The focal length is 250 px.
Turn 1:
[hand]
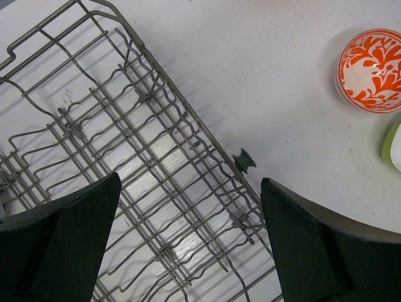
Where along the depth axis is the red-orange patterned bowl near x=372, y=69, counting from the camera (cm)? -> 37.0
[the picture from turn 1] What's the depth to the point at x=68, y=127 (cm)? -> 37.5
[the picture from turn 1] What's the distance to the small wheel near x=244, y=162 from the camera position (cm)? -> 28.7
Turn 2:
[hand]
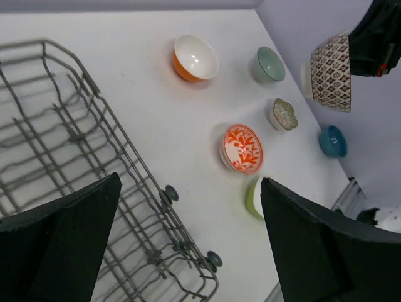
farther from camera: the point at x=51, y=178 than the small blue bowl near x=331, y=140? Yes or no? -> No
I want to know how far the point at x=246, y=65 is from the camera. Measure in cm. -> 73.1
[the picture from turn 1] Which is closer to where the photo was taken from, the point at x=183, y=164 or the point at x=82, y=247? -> point at x=82, y=247
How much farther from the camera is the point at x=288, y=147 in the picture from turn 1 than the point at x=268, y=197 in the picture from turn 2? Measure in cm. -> 25.1
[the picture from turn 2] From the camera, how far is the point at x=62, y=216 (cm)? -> 8.9
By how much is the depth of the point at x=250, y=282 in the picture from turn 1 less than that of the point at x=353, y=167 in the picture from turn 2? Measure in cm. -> 49.0
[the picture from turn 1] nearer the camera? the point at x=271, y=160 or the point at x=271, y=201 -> point at x=271, y=201
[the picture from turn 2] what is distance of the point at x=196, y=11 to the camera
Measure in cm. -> 68.1
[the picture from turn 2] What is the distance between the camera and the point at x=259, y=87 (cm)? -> 73.3
